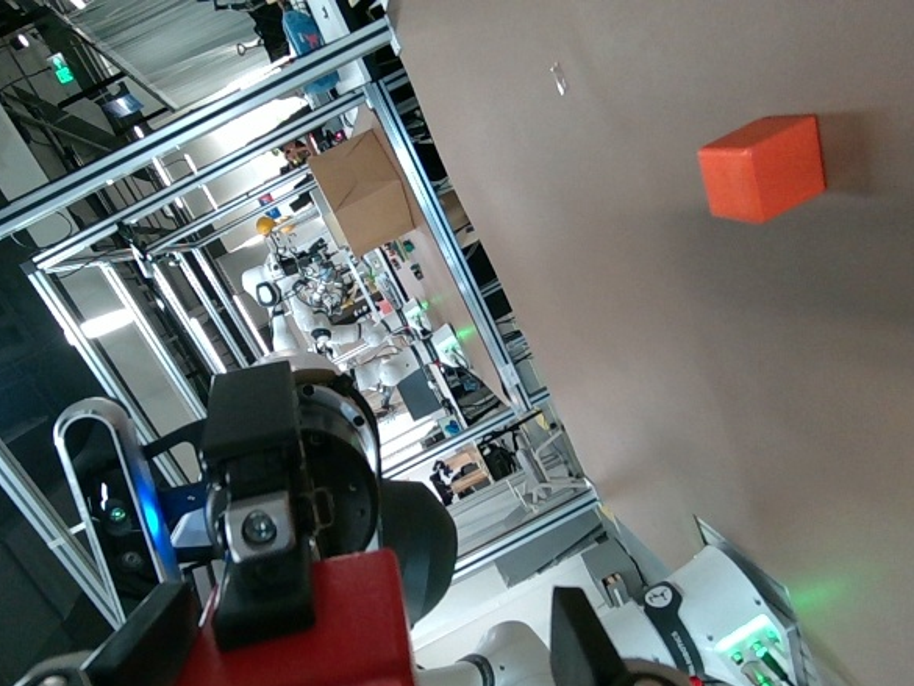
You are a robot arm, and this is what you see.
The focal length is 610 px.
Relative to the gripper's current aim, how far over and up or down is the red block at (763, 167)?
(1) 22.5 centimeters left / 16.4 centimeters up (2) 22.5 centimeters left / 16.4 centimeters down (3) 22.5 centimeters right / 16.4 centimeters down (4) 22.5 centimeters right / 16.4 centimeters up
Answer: 4
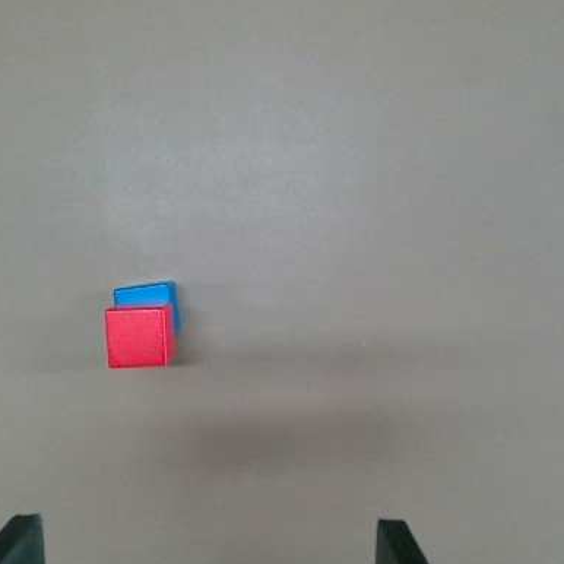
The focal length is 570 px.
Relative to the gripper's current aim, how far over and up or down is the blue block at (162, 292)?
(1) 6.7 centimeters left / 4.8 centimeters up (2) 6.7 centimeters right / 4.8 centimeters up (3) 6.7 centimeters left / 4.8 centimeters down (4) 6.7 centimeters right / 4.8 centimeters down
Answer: 1
